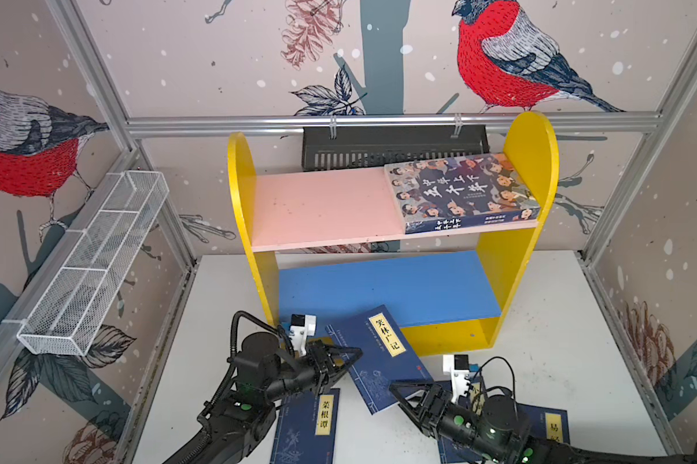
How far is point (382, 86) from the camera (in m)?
0.92
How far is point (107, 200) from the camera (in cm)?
84.2
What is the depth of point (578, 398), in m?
0.95
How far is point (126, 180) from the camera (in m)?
0.91
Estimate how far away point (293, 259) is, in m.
1.23
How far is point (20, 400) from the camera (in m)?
0.68
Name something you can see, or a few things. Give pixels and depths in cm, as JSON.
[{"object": "colourful portrait cover book", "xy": [469, 191], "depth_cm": 73.4}, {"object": "black mesh tray", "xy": [351, 148], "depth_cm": 96.2}, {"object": "aluminium horizontal frame bar", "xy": [140, 125], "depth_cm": 91.9}, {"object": "white wire mesh basket", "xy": [69, 313], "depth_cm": 71.5}]
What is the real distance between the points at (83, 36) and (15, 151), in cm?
27.7
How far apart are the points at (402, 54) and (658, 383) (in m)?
0.94
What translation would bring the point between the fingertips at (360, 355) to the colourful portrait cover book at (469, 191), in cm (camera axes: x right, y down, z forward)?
19.3, -29.2, -4.0
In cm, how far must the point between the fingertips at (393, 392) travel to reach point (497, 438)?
20.3
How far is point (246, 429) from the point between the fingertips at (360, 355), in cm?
25.1
